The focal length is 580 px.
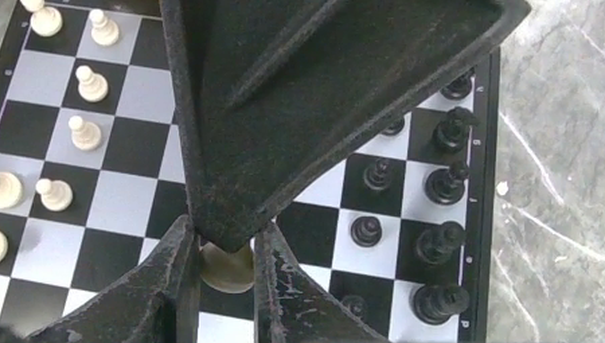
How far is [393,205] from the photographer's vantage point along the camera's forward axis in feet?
1.002

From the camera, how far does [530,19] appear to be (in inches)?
14.24

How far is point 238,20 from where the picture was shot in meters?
0.108

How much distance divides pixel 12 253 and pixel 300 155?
0.228 m

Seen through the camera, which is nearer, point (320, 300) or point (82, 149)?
point (320, 300)

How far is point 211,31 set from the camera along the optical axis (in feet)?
0.356

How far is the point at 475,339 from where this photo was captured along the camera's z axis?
0.288 m

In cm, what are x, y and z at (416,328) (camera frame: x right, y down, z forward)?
(5.4, 7.6, 28.8)

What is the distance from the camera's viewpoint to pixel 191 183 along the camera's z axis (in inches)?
4.83

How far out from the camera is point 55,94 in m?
0.314

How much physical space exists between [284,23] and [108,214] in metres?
0.218

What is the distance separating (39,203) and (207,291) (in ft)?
0.331

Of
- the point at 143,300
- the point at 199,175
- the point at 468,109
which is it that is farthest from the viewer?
the point at 468,109

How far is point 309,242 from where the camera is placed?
0.297 m

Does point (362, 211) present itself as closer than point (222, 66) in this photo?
No

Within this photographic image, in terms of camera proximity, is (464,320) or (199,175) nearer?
(199,175)

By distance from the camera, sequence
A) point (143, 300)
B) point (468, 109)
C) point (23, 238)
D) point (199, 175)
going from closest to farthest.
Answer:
point (143, 300), point (199, 175), point (23, 238), point (468, 109)

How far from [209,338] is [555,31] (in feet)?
0.885

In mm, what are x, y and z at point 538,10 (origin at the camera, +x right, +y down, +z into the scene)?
(143, -98, 364)

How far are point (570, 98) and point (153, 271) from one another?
0.308m

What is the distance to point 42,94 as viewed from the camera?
31.4 centimetres

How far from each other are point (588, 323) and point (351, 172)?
0.143 m

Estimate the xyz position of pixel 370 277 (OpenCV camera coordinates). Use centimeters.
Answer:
(3.3, 5.3, 29.3)
